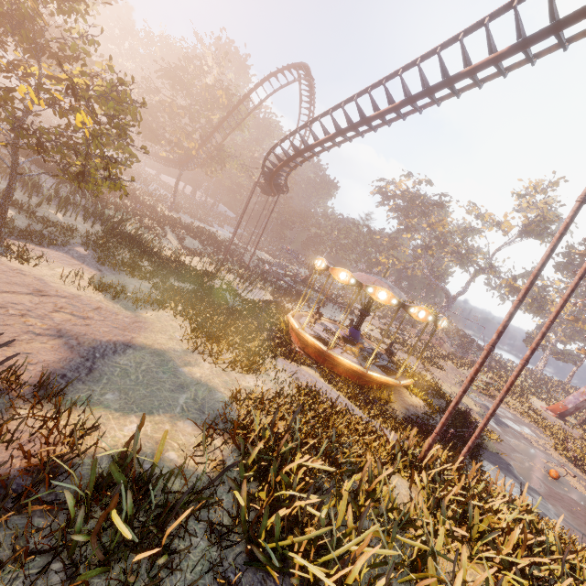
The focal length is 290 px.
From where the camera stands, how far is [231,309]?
1777 cm

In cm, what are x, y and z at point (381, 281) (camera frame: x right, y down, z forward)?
(476, -62, 1579)

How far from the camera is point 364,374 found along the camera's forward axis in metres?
13.5

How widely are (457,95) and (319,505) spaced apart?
16434 mm

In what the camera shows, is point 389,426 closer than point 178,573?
No

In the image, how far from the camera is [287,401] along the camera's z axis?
758 centimetres

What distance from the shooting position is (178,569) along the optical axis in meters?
3.31

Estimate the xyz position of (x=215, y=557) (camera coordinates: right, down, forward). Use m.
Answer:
(-1.01, 3.44, 3.82)

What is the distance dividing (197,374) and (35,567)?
4.56m

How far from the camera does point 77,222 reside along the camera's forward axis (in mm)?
14750

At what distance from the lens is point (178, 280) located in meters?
17.2

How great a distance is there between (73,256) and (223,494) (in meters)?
10.5

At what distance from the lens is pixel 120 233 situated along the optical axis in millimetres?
15469

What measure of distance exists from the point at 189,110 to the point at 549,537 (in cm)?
4447

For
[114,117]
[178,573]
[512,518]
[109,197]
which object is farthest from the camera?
[109,197]

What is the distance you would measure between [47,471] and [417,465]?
785 centimetres

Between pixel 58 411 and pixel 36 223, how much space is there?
35.7 ft

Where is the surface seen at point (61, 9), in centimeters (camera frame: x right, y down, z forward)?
(-512, -628, 649)

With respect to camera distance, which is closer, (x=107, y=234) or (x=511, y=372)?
(x=107, y=234)

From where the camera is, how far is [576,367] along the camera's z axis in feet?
222

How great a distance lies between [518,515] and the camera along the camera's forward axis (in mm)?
6875

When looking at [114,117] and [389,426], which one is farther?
[389,426]

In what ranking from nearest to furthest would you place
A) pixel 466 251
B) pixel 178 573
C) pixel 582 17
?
pixel 178 573 < pixel 582 17 < pixel 466 251
